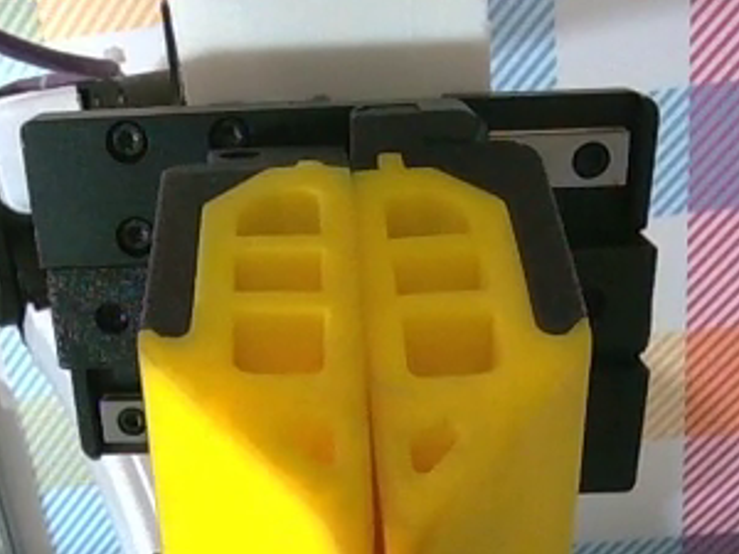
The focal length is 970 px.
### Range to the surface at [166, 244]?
Its depth is about 119 mm.

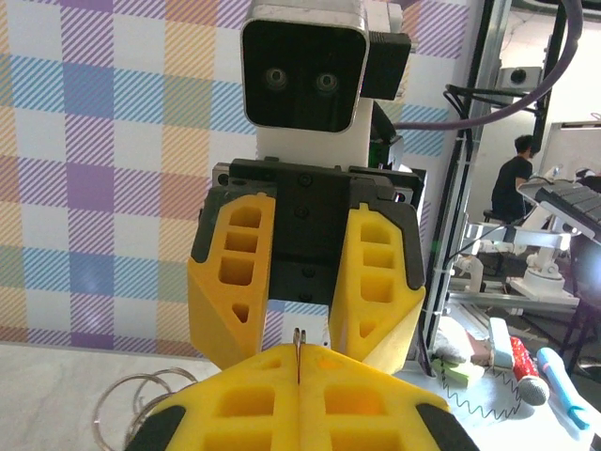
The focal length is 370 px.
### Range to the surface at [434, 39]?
Its depth is about 650 mm.

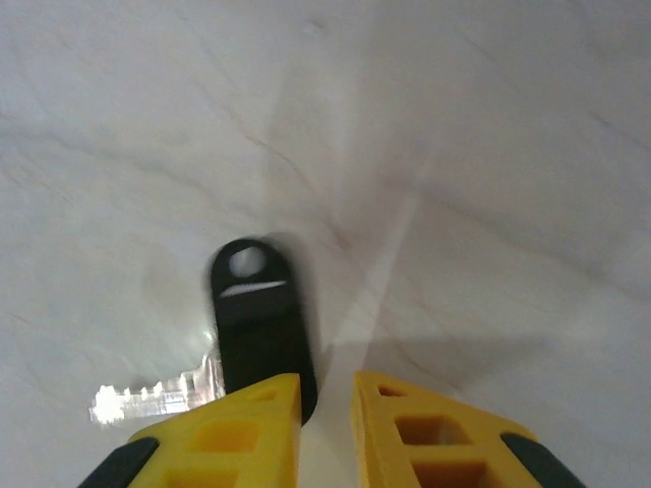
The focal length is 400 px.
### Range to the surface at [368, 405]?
Its depth is about 75 mm.

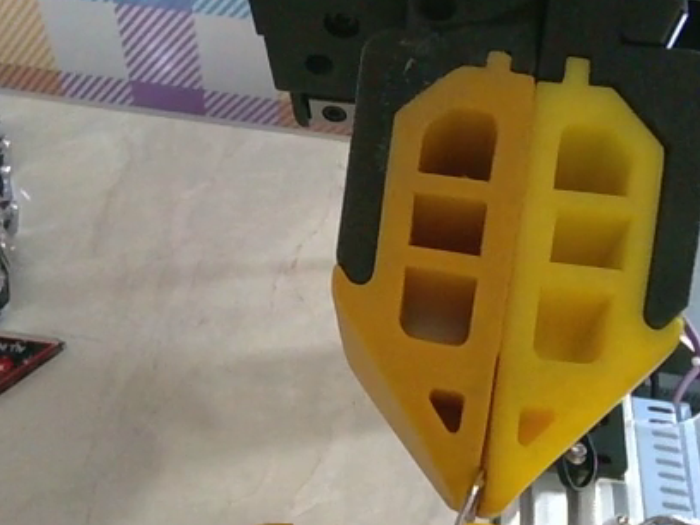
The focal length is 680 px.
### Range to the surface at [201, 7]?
Its depth is about 720 mm.

